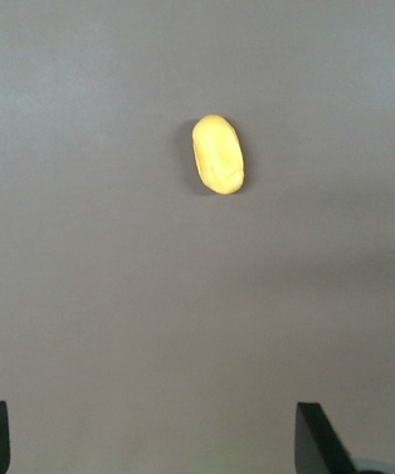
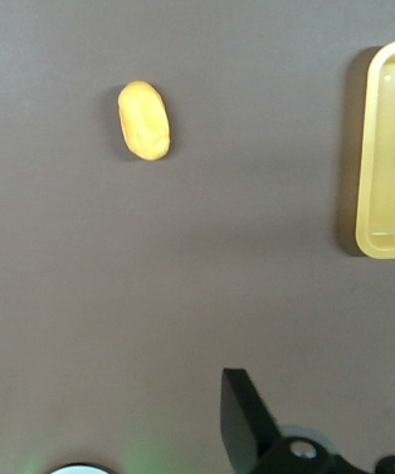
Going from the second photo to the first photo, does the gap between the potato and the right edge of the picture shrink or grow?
Shrink
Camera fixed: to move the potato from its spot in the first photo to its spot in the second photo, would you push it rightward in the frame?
No
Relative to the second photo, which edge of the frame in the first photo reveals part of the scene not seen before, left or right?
Left
